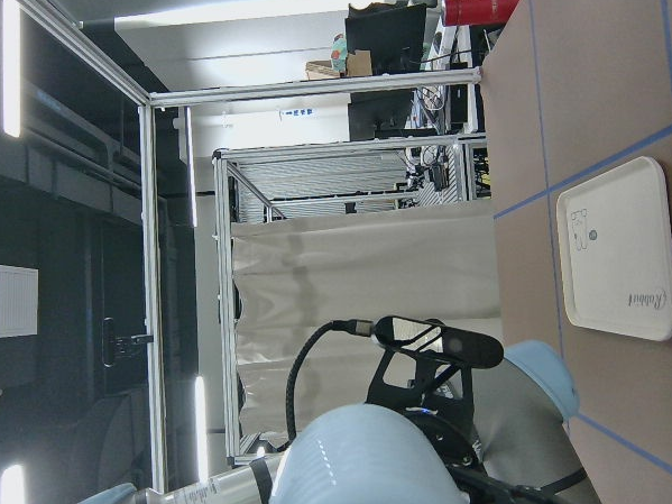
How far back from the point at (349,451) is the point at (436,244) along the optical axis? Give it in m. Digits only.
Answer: 1.72
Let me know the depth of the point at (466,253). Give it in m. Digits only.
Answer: 1.95
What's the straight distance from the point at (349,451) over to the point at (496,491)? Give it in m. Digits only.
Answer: 0.13
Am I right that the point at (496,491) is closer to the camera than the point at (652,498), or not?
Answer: Yes.
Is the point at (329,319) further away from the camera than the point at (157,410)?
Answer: Yes.
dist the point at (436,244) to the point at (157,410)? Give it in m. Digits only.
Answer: 1.13
